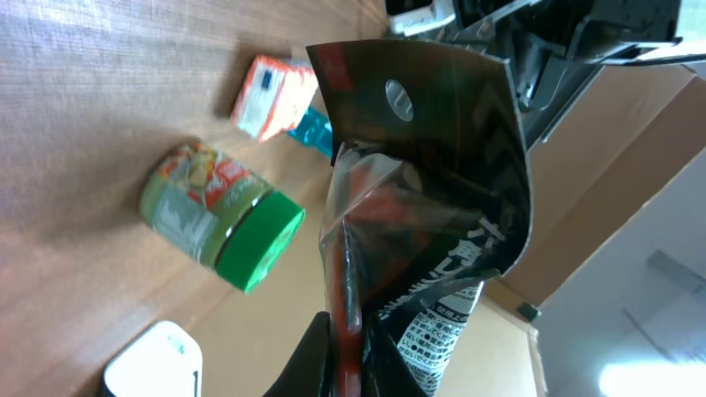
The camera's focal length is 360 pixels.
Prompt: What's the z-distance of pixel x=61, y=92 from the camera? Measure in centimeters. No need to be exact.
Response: 13 cm

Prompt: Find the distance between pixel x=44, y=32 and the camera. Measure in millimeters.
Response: 112 mm

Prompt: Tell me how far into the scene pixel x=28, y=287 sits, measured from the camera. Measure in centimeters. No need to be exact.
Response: 17 cm

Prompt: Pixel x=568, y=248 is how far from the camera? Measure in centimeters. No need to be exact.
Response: 105 cm

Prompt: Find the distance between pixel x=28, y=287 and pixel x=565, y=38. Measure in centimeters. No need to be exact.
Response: 43 cm

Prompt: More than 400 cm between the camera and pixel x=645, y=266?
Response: nope

